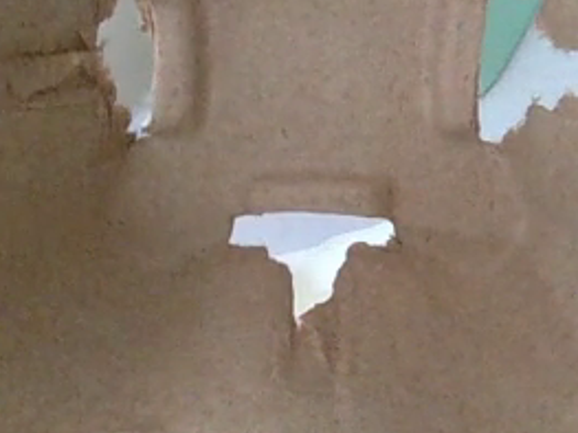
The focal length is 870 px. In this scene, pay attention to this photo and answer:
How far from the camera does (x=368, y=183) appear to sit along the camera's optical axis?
0.116 meters

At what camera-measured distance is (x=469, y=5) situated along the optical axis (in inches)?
4.35

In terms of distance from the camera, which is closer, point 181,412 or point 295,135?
point 181,412

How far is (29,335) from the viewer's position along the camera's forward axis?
93 mm

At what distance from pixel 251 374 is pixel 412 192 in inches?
1.45

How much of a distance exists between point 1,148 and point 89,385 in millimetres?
27

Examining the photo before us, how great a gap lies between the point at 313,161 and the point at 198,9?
0.025 meters

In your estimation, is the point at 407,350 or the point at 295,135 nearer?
the point at 407,350

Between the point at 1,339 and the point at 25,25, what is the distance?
0.033m

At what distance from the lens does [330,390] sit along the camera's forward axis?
90 millimetres

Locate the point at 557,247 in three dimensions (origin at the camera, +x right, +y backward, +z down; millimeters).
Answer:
(32, -102, 4)

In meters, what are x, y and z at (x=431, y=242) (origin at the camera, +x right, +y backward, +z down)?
(0.019, -0.112, 0.003)

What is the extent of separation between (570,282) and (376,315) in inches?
0.88

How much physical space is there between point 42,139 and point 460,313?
0.168ft

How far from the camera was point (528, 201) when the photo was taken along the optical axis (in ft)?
0.355

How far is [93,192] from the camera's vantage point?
10.6 centimetres

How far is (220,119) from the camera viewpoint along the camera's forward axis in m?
0.114

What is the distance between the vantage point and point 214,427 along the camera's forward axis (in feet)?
0.287

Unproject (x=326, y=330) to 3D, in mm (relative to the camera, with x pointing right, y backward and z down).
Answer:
(4, -98, 13)

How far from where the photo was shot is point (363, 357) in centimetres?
9.4
